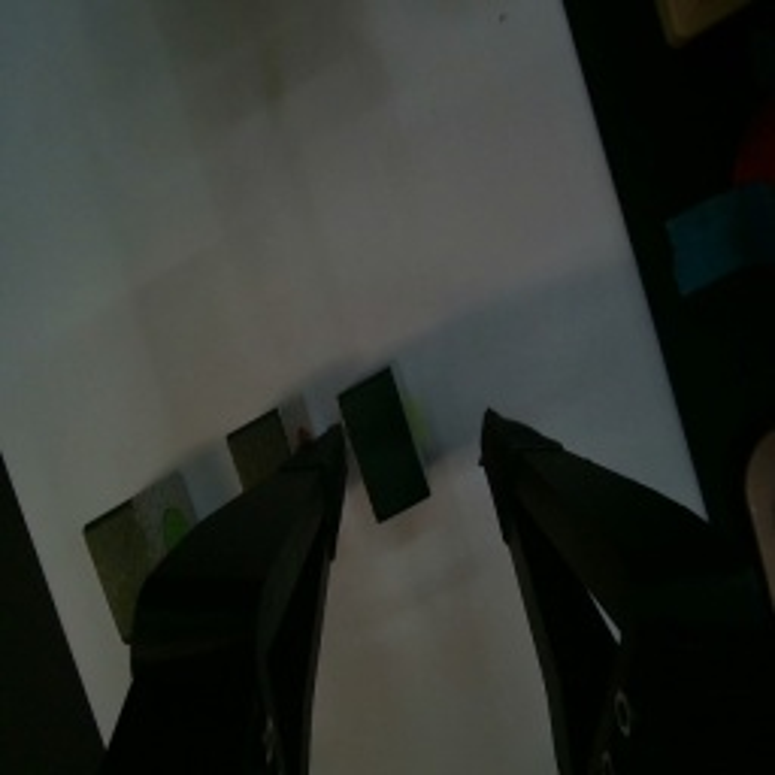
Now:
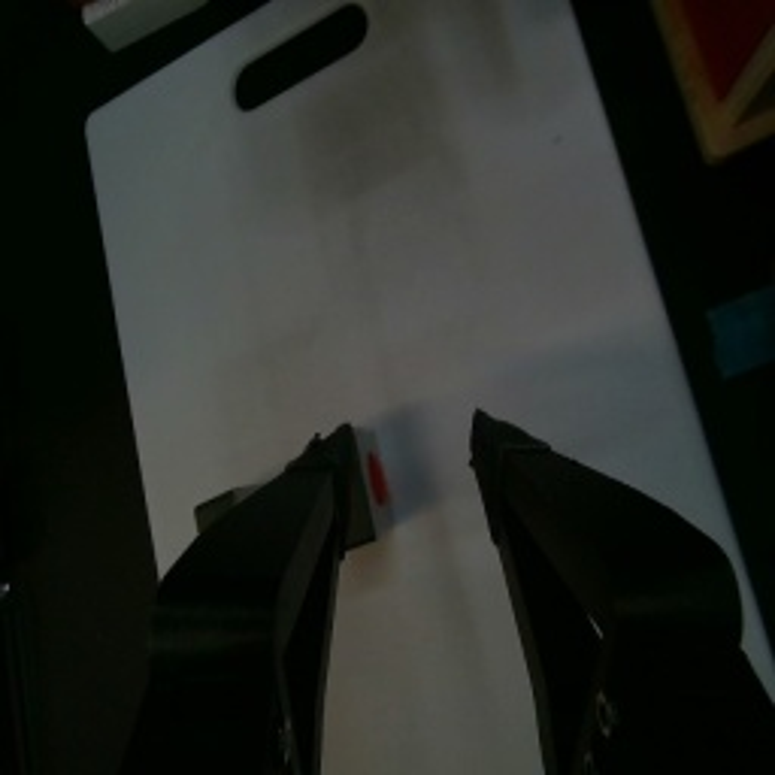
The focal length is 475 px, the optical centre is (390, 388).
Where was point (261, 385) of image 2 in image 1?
[128, 378]
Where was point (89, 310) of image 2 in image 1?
out of view
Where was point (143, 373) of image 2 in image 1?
out of view
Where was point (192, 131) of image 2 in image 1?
out of view
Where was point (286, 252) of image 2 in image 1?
[139, 207]
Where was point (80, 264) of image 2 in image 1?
out of view
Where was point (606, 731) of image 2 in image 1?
on the gripper
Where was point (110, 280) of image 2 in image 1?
out of view
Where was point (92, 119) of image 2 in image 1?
out of view
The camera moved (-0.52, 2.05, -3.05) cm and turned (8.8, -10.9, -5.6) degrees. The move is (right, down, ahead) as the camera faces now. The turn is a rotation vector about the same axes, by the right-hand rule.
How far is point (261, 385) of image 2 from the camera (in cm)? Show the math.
In image 1: (128, 378)
Lens distortion: small
Without the rotation = (128, 378) rotated by (-8.8, 10.9, 5.6) degrees = (234, 430)
Shift in y = 430 - 385 = 45 px
Pixels from centre = 430 - 388 = 42 px
Depth = (focal length * move down - pixels from centre * move ahead) / shift = (475 * 2.05 - 42 * (-3.05)) / 45 = (973.75 - (-128.1)) / 45 = 1101.85 / 45 = 24.5 cm
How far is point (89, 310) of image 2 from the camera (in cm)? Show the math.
In image 1: out of view, so can't triangulate
Estimated depth: about 27.3 cm
